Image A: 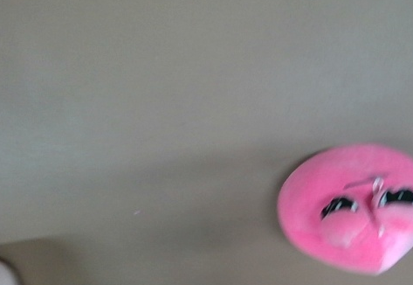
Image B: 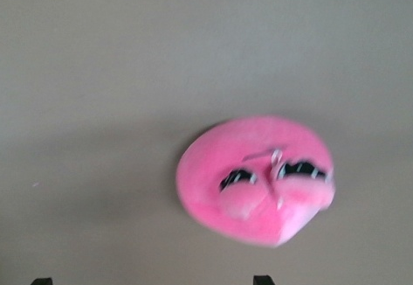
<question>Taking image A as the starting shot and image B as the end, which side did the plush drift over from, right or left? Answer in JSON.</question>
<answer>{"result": "right"}</answer>
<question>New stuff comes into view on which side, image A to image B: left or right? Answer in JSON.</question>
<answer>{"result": "right"}</answer>
